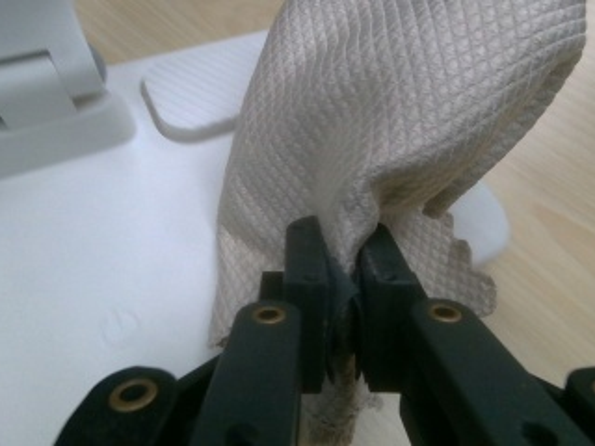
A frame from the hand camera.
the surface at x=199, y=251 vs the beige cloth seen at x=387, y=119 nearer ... beige cloth seen at x=387, y=119
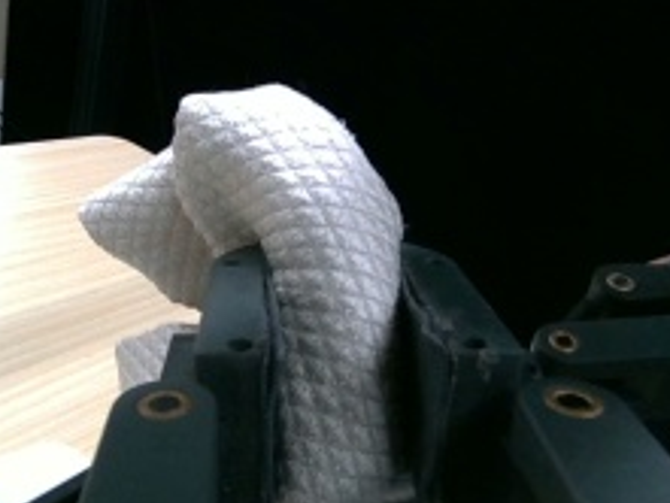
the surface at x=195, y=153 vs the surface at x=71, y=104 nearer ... surface at x=195, y=153
